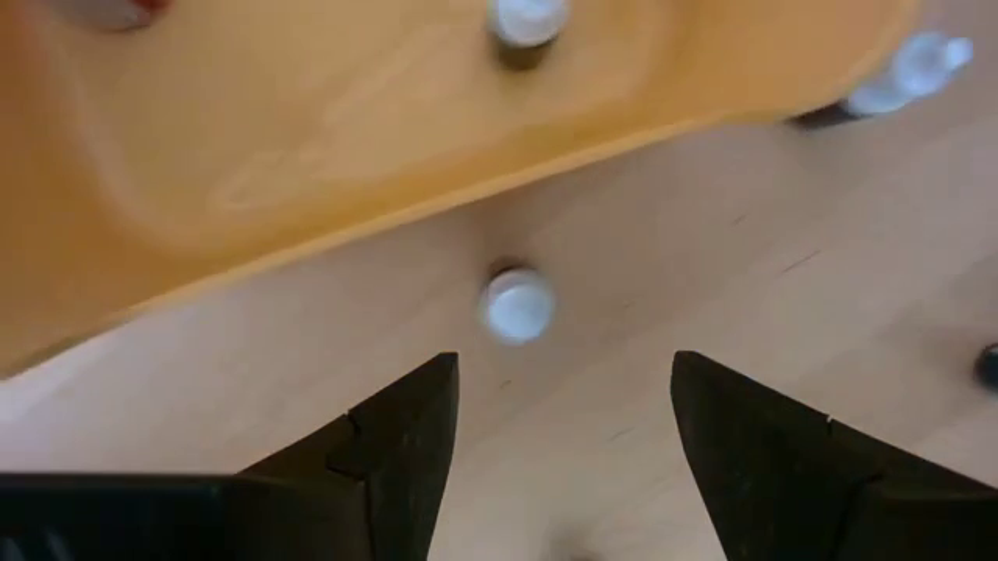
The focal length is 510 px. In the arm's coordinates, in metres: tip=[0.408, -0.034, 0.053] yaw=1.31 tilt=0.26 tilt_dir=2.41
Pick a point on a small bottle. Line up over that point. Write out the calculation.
Small bottle: at (933, 55)
Going straight down, the gripper lands at: (515, 325)
Error right in the picture ~ 0.095 m
Error up in the picture ~ 0.073 m
Picture right, in the arm's axes = (cos(yaw), sin(yaw)) = (cos(1.31), sin(1.31)) = (0.258, 0.966)
Picture up, in the arm's axes = (-sin(yaw), cos(yaw)) = (-0.966, 0.258)
Move = error right * picture right + error up * picture up = 0.095 * (0.258, 0.966) + 0.073 * (-0.966, 0.258) = (-0.046, 0.111) m
Target = tip + move = (0.408, -0.034) + (-0.046, 0.111) = (0.362, 0.077) m
Distance to move = sqrt((-0.046)**2 + 0.111**2) = 0.120 m
Lined up before the move (within 0.02 m)? 0.120 >= 0.02, so no
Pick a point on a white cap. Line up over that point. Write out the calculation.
White cap: at (518, 298)
Going straight down, the gripper lands at: (515, 325)
Error right in the picture ~ -0.004 m
Error up in the picture ~ 0.014 m
Picture right, in the arm's axes = (cos(yaw), sin(yaw)) = (cos(1.31), sin(1.31)) = (0.258, 0.966)
Picture up, in the arm's axes = (-sin(yaw), cos(yaw)) = (-0.966, 0.258)
Move = error right * picture right + error up * picture up = -0.004 * (0.258, 0.966) + 0.014 * (-0.966, 0.258) = (-0.015, 0.000) m
Target = tip + move = (0.408, -0.034) + (-0.015, 0.000) = (0.393, -0.034) m
Distance to move = sqrt((-0.015)**2 + 0.000**2) = 0.015 m
Lined up before the move (within 0.02 m)? 0.015 < 0.02, so yes
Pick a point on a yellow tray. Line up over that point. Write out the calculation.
Yellow tray: at (230, 137)
Going straight down, the gripper lands at: (515, 325)
Error right in the picture ~ -0.083 m
Error up in the picture ~ 0.058 m
Picture right, in the arm's axes = (cos(yaw), sin(yaw)) = (cos(1.31), sin(1.31)) = (0.258, 0.966)
Picture up, in the arm's axes = (-sin(yaw), cos(yaw)) = (-0.966, 0.258)
Move = error right * picture right + error up * picture up = -0.083 * (0.258, 0.966) + 0.058 * (-0.966, 0.258) = (-0.077, -0.065) m
Target = tip + move = (0.408, -0.034) + (-0.077, -0.065) = (0.331, -0.099) m
Distance to move = sqrt((-0.077)**2 + (-0.065)**2) = 0.101 m
Lined up before the move (within 0.02 m)? 0.101 >= 0.02, so no
